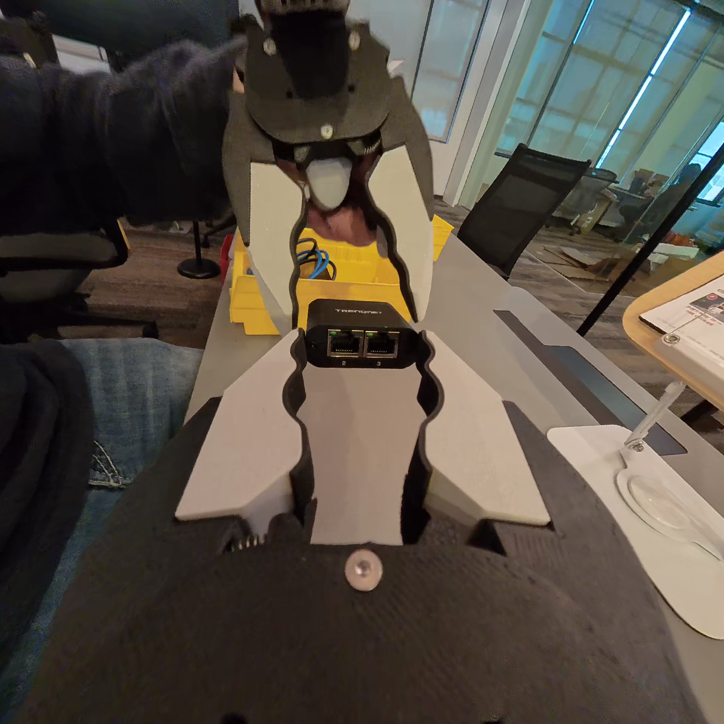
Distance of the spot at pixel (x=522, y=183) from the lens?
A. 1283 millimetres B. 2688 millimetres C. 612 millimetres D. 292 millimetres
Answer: A. 1283 millimetres
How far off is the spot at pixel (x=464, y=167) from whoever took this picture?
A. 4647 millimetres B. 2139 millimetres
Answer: A. 4647 millimetres
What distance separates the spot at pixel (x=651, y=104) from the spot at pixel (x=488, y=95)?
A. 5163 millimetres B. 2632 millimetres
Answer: B. 2632 millimetres
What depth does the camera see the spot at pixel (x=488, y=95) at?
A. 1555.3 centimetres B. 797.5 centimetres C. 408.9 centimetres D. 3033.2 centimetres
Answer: C. 408.9 centimetres
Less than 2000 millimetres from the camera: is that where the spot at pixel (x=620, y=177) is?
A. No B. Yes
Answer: A. No
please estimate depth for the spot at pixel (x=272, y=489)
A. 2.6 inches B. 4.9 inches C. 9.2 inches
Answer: A. 2.6 inches
